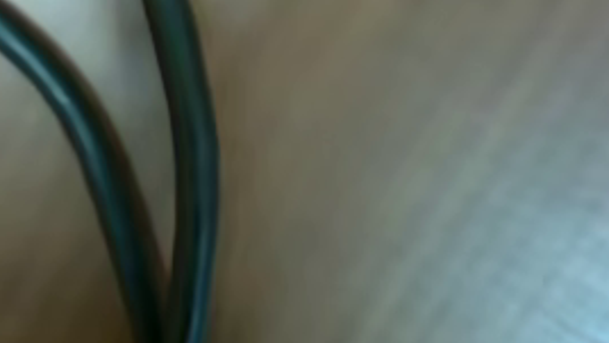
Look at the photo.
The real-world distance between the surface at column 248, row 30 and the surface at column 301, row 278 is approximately three centimetres.
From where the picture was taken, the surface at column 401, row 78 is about nine centimetres away.
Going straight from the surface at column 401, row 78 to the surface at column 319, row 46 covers one centimetre.
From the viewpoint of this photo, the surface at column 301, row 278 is nine centimetres away.
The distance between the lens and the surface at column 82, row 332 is nine centimetres.
